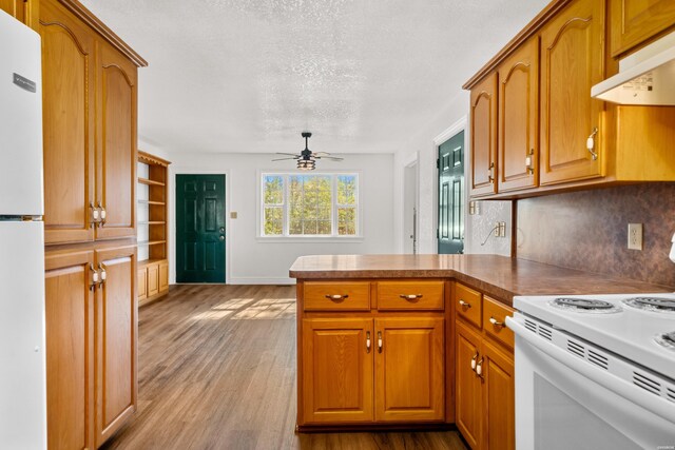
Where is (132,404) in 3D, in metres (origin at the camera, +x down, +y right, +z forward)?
(1.00, -1.14, 2.11)

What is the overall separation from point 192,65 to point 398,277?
7.81 ft

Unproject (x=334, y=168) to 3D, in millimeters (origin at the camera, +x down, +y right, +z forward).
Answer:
(-1040, -48, 6941)

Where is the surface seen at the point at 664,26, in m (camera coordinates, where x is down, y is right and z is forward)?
(-0.60, 0.99, 1.14)

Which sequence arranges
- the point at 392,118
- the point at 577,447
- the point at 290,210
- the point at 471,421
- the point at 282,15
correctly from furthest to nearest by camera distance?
the point at 290,210, the point at 392,118, the point at 282,15, the point at 471,421, the point at 577,447

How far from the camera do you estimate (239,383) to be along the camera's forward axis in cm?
277

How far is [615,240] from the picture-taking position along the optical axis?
176 cm

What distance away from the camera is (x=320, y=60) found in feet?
9.63

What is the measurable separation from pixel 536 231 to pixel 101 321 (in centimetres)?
247

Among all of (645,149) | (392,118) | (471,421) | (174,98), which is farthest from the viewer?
(392,118)

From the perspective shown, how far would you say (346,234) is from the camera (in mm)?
7039

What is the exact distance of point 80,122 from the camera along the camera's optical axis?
162 cm

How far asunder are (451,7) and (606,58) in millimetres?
1103

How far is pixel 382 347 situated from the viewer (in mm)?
2033

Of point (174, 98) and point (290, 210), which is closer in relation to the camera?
point (174, 98)

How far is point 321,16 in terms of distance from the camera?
231 cm

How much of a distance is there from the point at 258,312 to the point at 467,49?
147 inches

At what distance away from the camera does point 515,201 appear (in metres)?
2.66

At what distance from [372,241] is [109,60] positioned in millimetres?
5546

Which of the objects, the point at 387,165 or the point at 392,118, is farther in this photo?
the point at 387,165

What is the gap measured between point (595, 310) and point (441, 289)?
99 centimetres

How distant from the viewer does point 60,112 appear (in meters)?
1.50
